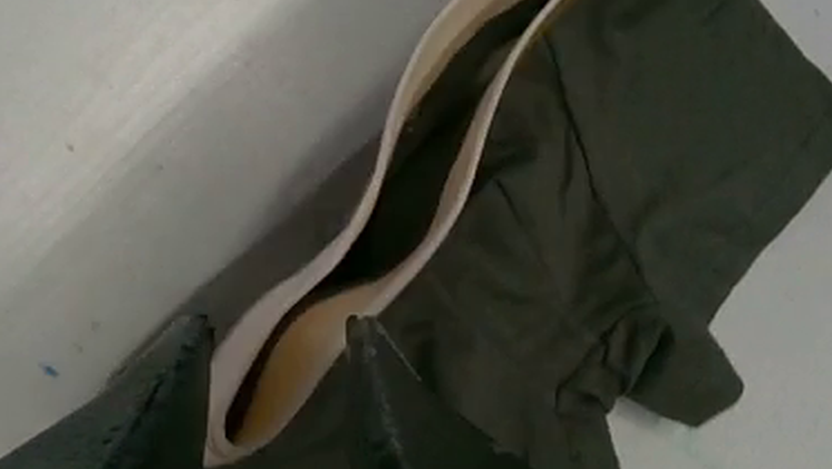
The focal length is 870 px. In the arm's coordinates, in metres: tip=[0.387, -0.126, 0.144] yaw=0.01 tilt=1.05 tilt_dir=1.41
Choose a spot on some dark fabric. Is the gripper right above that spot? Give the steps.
Dark fabric: at (663, 132)
Going straight down, the gripper lands at: (172, 335)
Gap right in the image ≈ 0.190 m
Gap up in the image ≈ 0.080 m
Image right, in the arm's axes = (cos(yaw), sin(yaw)) = (cos(0.01), sin(0.01)) = (1.000, 0.010)
Image up, in the arm's axes = (-sin(yaw), cos(yaw)) = (-0.010, 1.000)
Move = gap right * image right + gap up * image up = 0.190 * (1.000, 0.010) + 0.080 * (-0.010, 1.000) = (0.189, 0.082) m
Goal = tip + move = (0.387, -0.126) + (0.189, 0.082) = (0.576, -0.044) m
Distance to move = sqrt(0.189^2 + 0.082^2) = 0.206 m
Lined up (within 0.02 m)? 0.206 >= 0.02, so no
